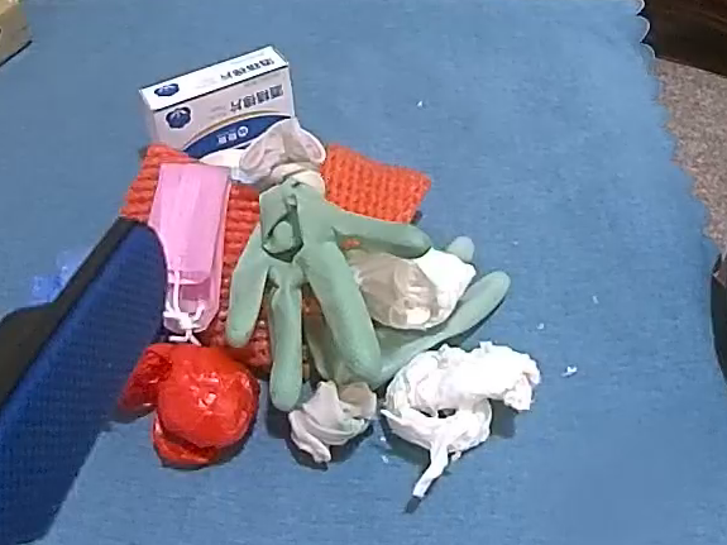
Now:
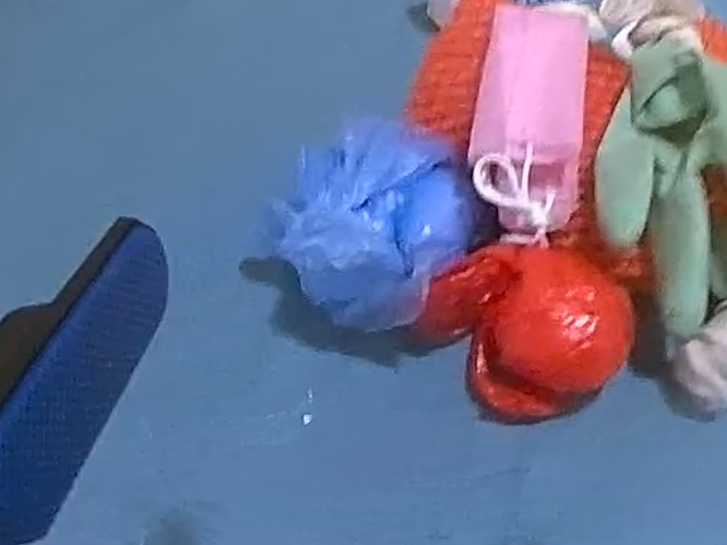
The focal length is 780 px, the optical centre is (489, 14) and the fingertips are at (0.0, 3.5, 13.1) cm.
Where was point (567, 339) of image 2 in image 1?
[199, 410]
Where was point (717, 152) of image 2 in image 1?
[305, 274]
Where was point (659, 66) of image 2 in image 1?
[276, 206]
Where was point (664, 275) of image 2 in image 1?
[273, 364]
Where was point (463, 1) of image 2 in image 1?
[150, 156]
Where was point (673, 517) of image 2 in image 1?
[291, 536]
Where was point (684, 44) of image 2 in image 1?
[294, 188]
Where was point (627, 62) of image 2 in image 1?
[258, 201]
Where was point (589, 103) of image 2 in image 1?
[230, 233]
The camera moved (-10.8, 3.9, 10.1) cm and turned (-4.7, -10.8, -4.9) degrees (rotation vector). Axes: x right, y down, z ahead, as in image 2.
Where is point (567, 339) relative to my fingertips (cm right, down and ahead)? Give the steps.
In image 1: (199, 410)
Lens distortion: too large to triangulate
Depth by eye ≈ 22.9 cm
Right of the camera ≈ 2.4 cm
Down from the camera ≈ 10.2 cm
Offset = (right, down, depth) − fingertips = (2.4, 10.2, 22.9) − (0.0, 3.5, 13.1) = (2.4, 6.7, 9.8) cm
Between the fingers? no
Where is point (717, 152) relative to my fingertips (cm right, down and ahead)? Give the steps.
In image 1: (305, 274)
Lens distortion: too large to triangulate
Depth by eye ≈ 26.2 cm
Right of the camera ≈ 8.0 cm
Down from the camera ≈ 4.8 cm
Offset = (right, down, depth) − fingertips = (8.0, 4.8, 26.2) − (0.0, 3.5, 13.1) = (8.0, 1.3, 13.1) cm
Between the fingers? no
